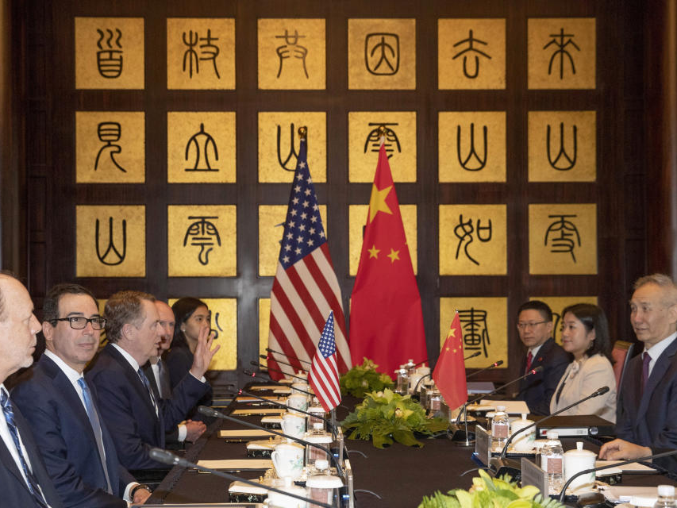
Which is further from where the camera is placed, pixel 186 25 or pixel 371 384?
pixel 186 25

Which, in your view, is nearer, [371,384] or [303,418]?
[303,418]

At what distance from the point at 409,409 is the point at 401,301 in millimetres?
2840

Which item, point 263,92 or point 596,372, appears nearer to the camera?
point 596,372

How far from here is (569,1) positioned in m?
6.54

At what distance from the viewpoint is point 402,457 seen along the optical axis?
286cm

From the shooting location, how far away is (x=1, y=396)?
7.15 ft

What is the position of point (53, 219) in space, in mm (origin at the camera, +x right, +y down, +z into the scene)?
(-2234, -271, 6409)

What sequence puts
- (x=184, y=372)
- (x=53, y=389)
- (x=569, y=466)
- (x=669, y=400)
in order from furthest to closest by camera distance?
(x=184, y=372), (x=669, y=400), (x=53, y=389), (x=569, y=466)

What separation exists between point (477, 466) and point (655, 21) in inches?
180

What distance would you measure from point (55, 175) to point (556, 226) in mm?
3984

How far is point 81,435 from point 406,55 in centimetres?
452

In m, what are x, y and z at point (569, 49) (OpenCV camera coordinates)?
(1.85, -1.64, 6.54)

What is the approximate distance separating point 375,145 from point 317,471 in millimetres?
4729

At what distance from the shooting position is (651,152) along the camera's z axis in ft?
20.3

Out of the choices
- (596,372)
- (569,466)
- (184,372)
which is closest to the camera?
(569,466)

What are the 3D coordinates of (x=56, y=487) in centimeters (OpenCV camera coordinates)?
(-91, 75, 263)

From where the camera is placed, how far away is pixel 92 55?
642 centimetres

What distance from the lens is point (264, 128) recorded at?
6480 mm

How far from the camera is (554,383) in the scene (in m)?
4.91

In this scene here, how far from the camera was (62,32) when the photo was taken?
639 cm

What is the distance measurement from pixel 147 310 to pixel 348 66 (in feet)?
11.1

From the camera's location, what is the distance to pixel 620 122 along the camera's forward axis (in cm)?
651
